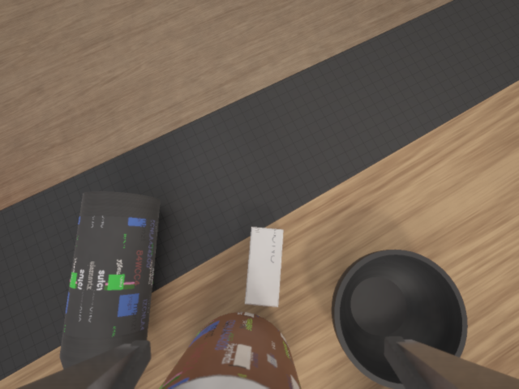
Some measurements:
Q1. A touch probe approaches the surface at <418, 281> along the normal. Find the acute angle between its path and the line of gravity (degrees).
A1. 54

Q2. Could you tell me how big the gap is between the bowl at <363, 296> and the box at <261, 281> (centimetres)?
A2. 3.4

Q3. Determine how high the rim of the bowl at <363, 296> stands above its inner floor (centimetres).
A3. 3.3

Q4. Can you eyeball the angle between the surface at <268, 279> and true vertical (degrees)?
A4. 90

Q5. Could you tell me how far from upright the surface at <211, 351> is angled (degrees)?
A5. 0

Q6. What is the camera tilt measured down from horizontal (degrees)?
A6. 80

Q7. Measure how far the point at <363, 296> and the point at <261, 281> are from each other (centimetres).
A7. 7.7

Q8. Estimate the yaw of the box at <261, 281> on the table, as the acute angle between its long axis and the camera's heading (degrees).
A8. 5

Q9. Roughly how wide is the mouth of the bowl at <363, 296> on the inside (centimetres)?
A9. 7.4

